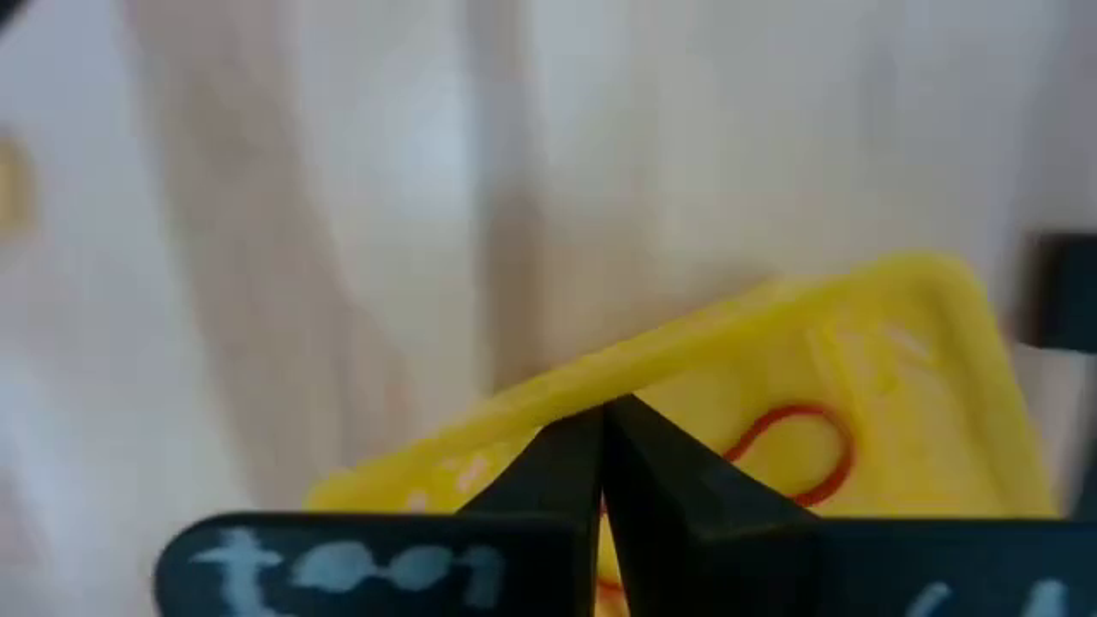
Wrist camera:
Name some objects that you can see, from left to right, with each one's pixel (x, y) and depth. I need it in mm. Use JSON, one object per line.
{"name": "red string", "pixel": [842, 468], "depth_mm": 134}
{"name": "yellow plastic tray", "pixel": [909, 353], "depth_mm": 126}

